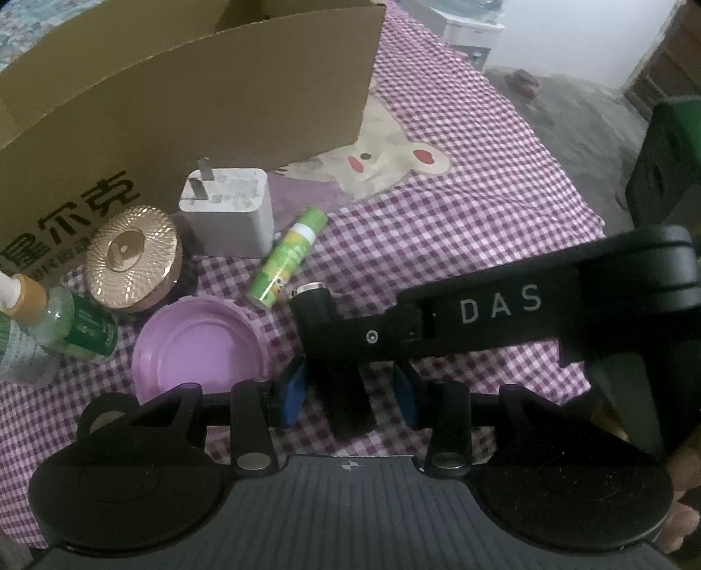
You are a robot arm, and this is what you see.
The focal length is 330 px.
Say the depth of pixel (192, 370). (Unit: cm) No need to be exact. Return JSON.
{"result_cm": 15}

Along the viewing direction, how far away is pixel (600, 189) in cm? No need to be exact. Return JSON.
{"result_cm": 103}

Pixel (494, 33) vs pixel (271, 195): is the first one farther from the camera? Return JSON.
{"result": true}

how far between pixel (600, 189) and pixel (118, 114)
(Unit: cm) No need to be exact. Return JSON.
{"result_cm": 150}

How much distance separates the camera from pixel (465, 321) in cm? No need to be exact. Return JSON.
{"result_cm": 8}

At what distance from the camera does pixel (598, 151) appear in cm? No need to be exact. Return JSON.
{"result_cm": 114}

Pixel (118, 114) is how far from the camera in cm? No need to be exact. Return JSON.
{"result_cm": 10}

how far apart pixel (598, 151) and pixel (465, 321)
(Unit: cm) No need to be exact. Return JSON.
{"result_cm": 170}

